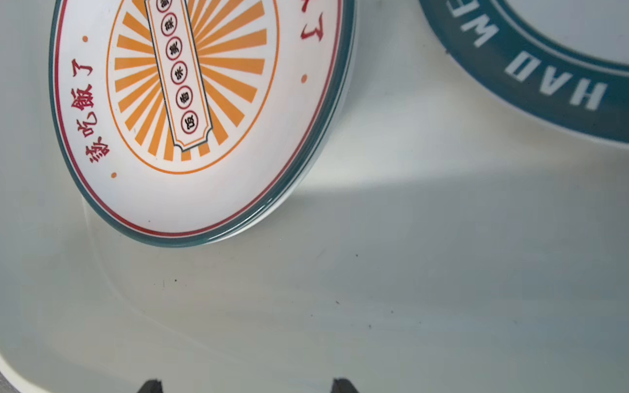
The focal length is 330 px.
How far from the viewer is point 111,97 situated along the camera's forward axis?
0.194 meters

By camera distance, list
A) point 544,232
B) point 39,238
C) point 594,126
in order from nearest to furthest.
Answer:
point 594,126 → point 544,232 → point 39,238

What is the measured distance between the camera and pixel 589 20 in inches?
5.74

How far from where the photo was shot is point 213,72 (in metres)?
0.173

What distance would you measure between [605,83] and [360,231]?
97 millimetres

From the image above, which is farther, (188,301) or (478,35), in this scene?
(188,301)

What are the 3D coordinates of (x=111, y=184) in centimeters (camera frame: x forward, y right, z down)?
(18.6, -12.7, -0.8)

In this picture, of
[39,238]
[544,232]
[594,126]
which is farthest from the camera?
[39,238]

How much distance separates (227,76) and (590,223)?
164mm

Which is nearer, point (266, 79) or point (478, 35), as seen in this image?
point (478, 35)

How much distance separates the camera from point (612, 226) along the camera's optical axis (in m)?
0.147

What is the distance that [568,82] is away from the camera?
138mm

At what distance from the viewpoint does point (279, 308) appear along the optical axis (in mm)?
184

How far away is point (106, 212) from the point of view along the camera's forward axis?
0.583 feet

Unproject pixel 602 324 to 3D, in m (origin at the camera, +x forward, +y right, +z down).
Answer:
(0.149, 0.105, 0.046)

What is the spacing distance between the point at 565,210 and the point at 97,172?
236 mm

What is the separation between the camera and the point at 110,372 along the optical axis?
0.458 ft

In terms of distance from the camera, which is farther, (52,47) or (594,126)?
(52,47)

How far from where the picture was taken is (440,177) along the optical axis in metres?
0.162

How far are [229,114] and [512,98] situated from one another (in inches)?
4.70

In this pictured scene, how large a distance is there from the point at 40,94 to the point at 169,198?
0.429 feet

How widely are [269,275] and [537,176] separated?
12.6 centimetres

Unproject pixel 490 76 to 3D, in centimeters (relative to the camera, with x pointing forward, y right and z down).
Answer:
(14.0, 6.2, -4.1)
